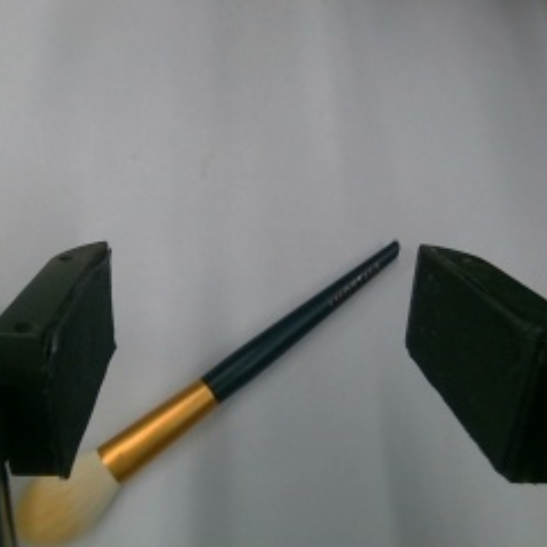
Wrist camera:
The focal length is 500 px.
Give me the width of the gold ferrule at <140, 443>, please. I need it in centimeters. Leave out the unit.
1.3
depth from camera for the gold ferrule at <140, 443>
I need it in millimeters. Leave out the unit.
180
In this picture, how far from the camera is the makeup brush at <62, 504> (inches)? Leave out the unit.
6.6
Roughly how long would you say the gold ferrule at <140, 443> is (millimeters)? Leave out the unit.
45
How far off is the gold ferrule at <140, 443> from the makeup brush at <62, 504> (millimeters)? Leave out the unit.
32
